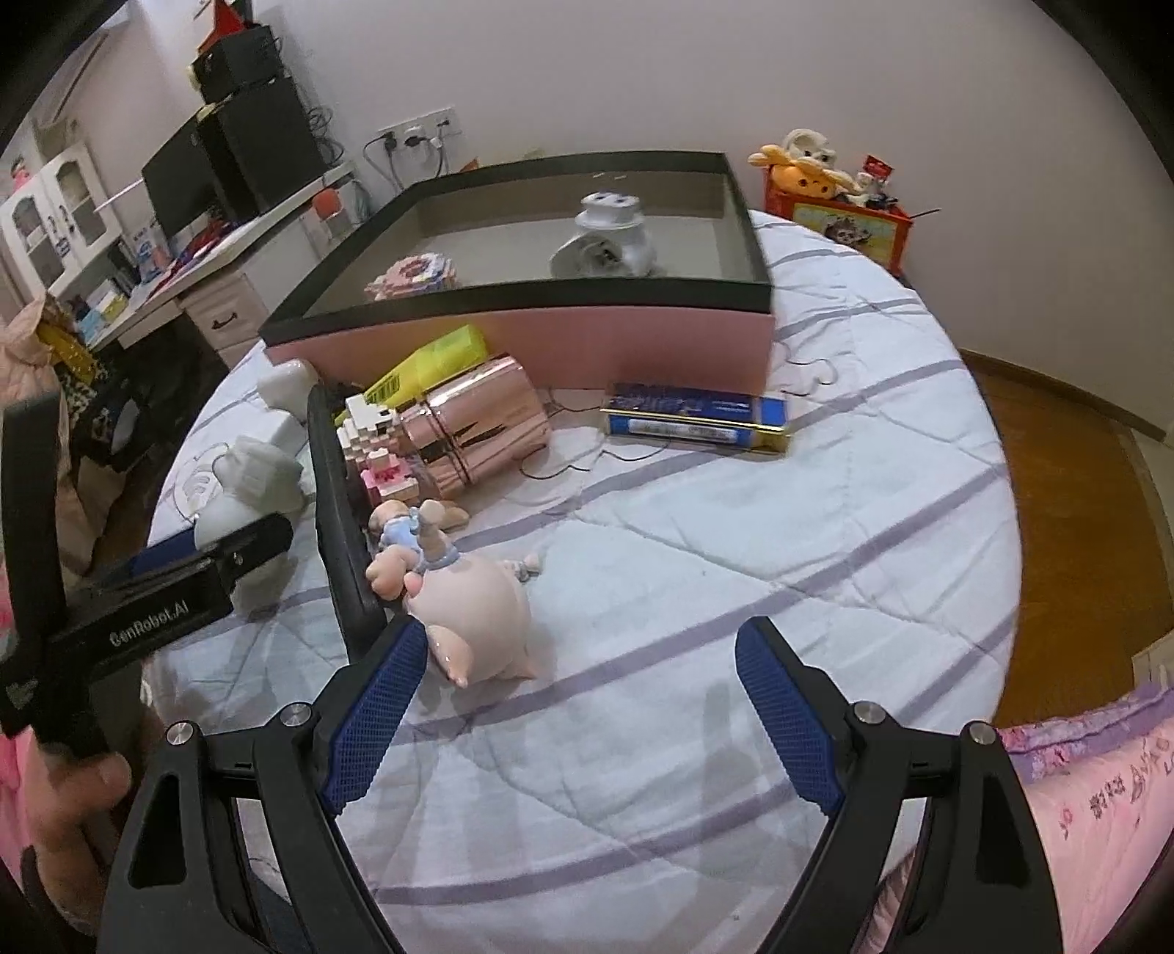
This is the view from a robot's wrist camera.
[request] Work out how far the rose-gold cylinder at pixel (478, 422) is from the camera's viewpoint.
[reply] Roughly 17 centimetres.
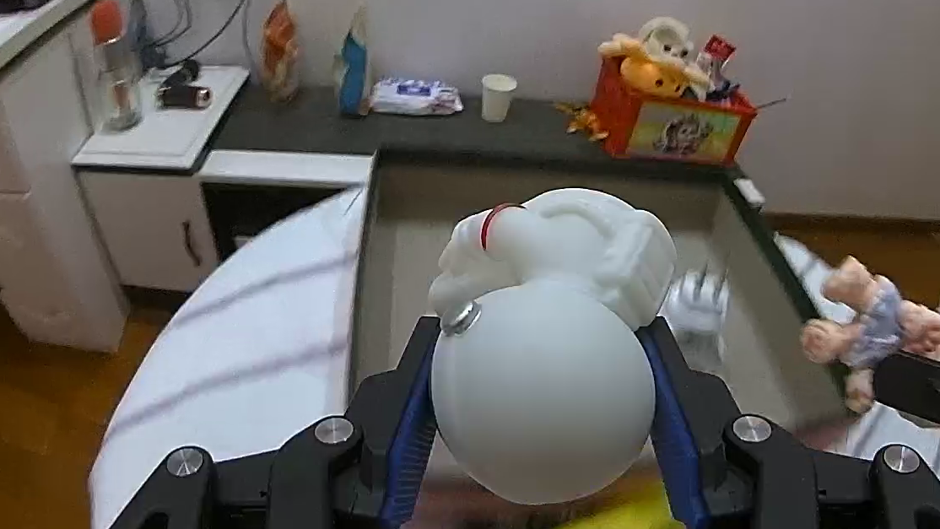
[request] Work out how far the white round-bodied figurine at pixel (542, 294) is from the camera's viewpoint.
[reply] Roughly 10 centimetres.
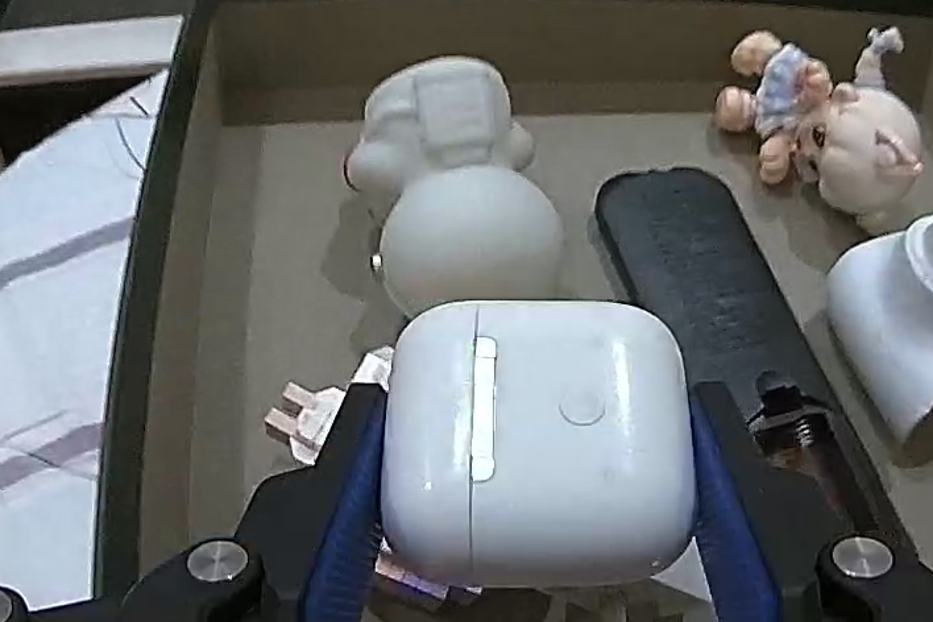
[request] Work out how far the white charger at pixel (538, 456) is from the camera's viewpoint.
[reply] Roughly 10 centimetres.
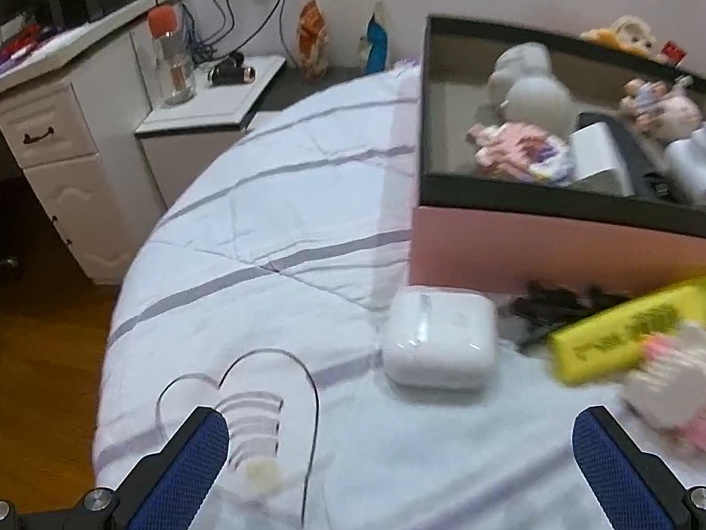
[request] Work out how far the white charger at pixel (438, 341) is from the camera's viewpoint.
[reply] Roughly 15 centimetres.
